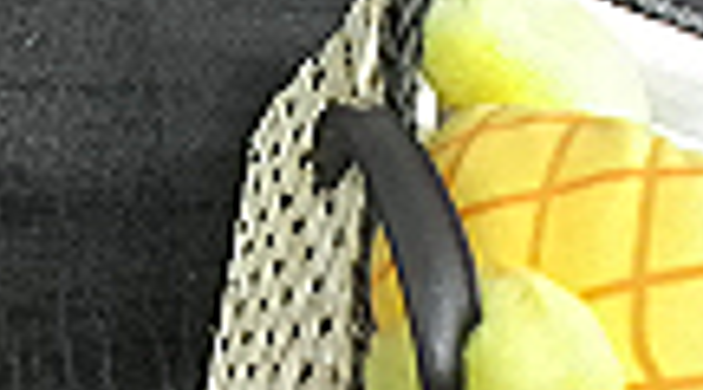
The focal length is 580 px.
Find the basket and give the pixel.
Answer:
(302, 334)

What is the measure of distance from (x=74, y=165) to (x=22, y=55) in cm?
6.3

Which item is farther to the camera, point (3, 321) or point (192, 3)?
point (192, 3)

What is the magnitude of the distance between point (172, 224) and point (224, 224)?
0.094ft

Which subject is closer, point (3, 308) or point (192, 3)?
point (3, 308)

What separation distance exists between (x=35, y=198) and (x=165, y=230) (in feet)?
0.21

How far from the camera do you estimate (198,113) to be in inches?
13.21

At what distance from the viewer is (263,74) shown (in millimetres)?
360

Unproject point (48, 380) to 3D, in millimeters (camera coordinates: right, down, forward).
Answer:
(-145, 89, 271)

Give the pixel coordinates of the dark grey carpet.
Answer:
(9, 211)

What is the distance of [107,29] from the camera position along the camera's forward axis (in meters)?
0.32

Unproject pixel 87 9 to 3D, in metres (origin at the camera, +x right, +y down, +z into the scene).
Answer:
(-0.145, -0.102, 0.321)

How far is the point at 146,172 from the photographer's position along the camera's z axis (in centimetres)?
31.5

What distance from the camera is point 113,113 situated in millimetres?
315

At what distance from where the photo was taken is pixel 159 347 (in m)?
0.30

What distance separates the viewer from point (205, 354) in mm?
305

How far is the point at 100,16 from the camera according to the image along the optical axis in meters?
0.32

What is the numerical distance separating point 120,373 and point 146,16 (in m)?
0.20
